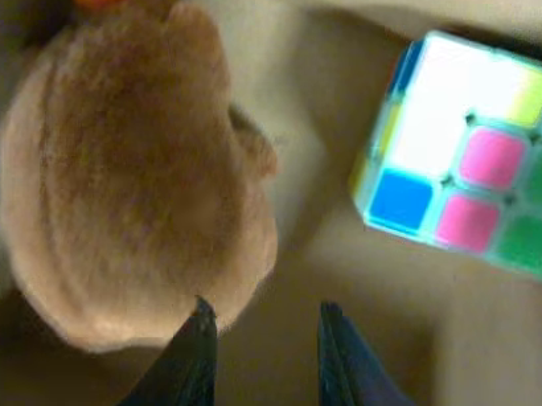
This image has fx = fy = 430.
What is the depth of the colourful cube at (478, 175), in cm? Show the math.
Physical span ≈ 5.8 cm
Edge pixels: (455, 251), (515, 55)
Span in the image = √((515 - 455)² + (251 - 55)²) = 205 px
Depth = focal length × physical span / span in the image = 430 × 5.8 / 205 = 12.2 cm
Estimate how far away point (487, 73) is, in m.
0.118
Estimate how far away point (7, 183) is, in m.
0.108
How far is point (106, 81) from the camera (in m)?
0.112
